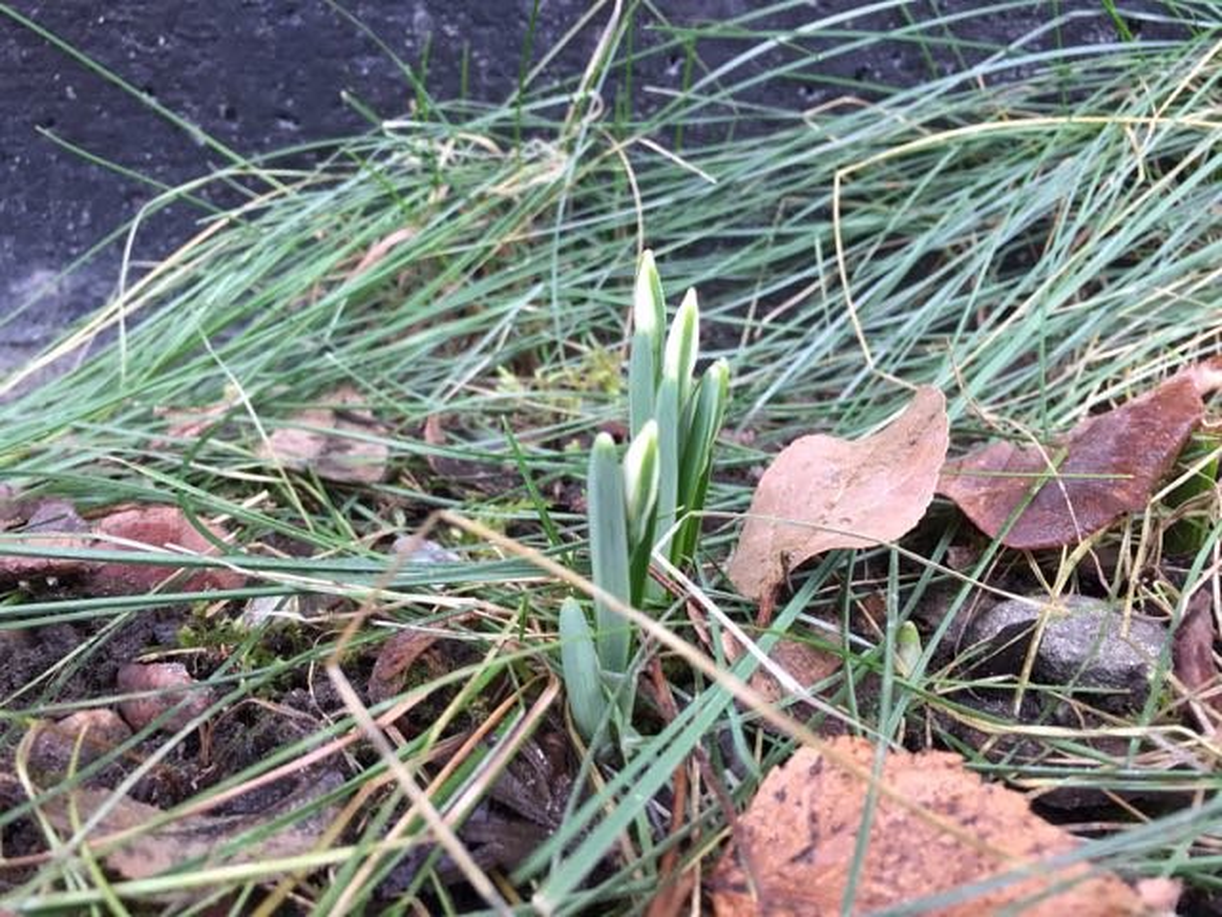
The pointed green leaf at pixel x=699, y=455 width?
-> 0.6 centimeters.
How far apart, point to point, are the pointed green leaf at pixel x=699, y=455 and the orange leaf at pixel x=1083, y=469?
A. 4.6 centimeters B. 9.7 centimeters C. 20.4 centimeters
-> B. 9.7 centimeters
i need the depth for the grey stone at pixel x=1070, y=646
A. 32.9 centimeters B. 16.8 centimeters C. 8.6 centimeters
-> A. 32.9 centimeters
